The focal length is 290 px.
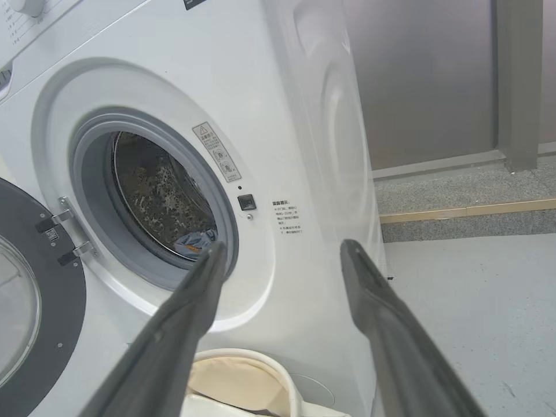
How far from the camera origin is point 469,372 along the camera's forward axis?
565mm

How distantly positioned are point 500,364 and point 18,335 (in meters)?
0.911

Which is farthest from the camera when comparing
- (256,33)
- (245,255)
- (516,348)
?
(516,348)

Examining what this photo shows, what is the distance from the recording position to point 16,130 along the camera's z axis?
49.3cm

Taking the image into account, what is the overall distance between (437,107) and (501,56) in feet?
0.784

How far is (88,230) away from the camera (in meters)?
0.576

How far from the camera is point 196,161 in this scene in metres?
0.394

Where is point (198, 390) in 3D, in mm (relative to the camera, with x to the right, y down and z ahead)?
(-152, 348, 542)

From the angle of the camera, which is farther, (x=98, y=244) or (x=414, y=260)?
(x=414, y=260)

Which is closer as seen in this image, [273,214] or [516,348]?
[273,214]

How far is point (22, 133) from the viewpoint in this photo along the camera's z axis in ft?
1.613

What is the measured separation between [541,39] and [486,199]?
1.684 feet

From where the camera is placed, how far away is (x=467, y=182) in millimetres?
1007

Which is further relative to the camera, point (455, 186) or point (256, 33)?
point (455, 186)

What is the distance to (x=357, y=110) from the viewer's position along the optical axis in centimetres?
62.5

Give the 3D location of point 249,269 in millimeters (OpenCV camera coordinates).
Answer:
(-45, 97, 457)

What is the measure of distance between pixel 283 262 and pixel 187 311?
32.6cm

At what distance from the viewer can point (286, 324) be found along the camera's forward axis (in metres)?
0.457

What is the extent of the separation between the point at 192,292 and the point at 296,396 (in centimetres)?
40.9

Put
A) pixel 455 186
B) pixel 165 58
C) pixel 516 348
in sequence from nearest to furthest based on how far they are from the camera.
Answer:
1. pixel 165 58
2. pixel 516 348
3. pixel 455 186

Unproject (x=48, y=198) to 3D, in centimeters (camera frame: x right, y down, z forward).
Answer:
(-45.4, -1.9, 56.2)

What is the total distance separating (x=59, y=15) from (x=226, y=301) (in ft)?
1.606

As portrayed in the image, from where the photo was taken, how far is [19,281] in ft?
1.599
